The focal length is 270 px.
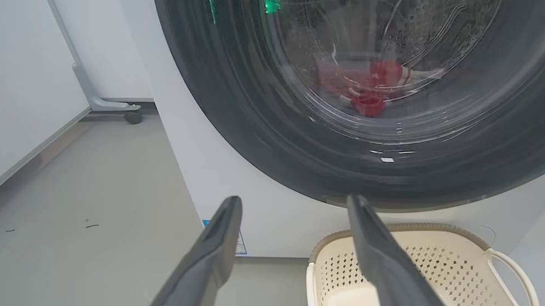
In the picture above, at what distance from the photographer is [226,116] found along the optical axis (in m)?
0.294

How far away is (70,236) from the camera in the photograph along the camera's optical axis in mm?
608

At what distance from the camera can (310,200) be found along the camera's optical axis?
0.390 meters

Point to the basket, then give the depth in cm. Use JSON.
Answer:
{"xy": [405, 229], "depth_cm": 39.3}

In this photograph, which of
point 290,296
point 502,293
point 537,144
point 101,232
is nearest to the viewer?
point 537,144

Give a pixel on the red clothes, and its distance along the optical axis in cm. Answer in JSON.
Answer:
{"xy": [372, 86], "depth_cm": 36.2}

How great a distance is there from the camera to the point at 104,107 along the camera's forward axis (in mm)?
1009

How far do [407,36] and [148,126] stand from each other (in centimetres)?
87.8

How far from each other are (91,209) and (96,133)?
15.46 inches

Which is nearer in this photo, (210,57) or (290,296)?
(210,57)

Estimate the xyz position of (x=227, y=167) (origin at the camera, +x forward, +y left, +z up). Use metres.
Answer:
(0.370, 0.061, -0.021)

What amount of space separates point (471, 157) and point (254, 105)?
0.798 ft

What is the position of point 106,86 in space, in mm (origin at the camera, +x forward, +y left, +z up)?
(990, 588, 237)

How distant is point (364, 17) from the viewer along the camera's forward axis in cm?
31.3

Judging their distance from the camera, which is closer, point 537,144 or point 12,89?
point 537,144

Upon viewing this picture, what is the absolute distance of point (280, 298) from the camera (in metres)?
0.455

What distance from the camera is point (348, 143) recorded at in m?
0.313

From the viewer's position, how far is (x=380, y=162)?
0.307 metres

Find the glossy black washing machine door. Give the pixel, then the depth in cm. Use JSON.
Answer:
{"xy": [245, 101], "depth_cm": 28.8}

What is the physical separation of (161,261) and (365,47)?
0.519 m
